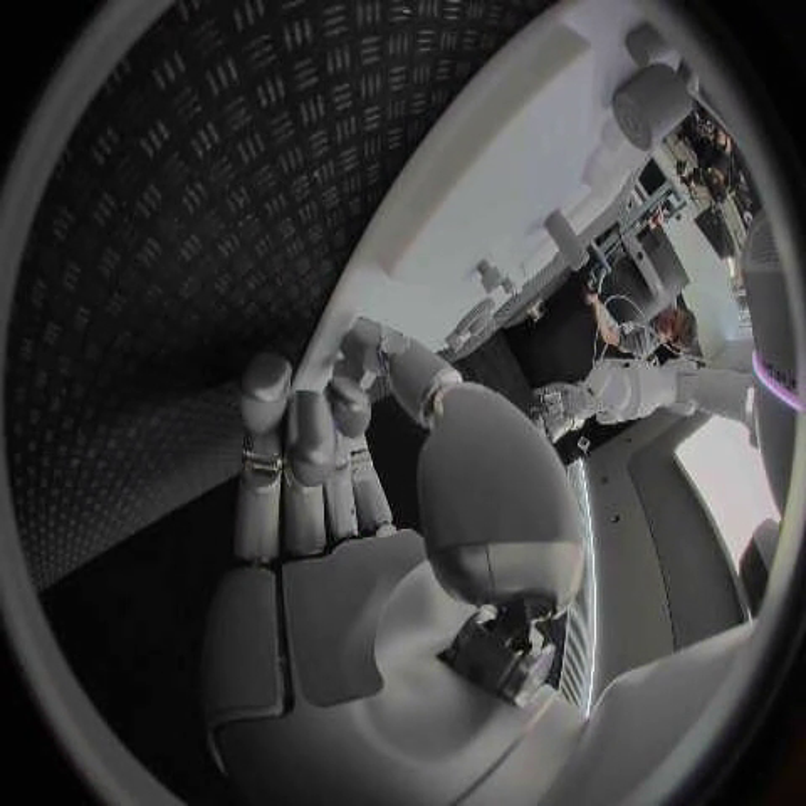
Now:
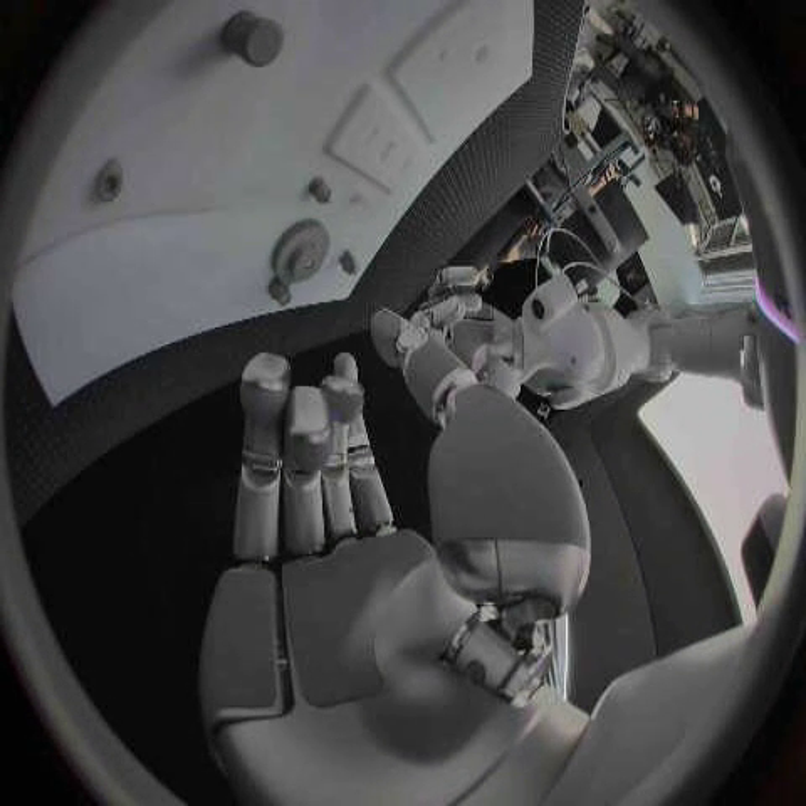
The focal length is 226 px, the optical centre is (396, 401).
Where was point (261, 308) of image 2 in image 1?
[433, 349]
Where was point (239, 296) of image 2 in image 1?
[433, 341]
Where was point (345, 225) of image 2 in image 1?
[496, 299]
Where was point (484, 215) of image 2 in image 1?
[557, 273]
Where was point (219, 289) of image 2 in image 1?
[431, 336]
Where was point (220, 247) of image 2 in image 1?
[453, 312]
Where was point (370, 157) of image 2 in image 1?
[533, 265]
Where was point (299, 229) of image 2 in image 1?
[484, 304]
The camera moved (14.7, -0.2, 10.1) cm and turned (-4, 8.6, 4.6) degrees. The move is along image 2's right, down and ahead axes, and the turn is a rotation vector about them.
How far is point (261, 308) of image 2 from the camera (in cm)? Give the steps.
Match in image 1: (433, 349)
Lens distortion: too large to triangulate
Depth by eye ≈ 21.4 cm
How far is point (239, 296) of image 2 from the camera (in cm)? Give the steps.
Match in image 1: (433, 341)
Lens distortion: too large to triangulate
Depth by eye ≈ 17.4 cm
